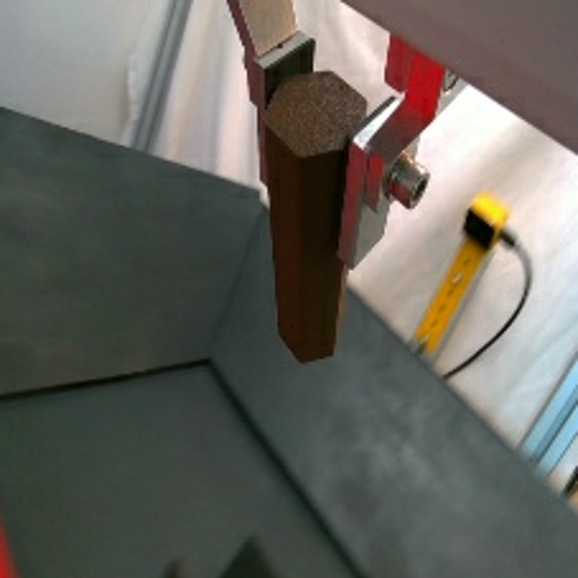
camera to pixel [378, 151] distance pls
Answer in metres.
0.105 meters
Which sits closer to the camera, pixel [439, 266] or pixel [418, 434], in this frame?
pixel [418, 434]
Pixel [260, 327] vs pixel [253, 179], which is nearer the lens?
pixel [260, 327]
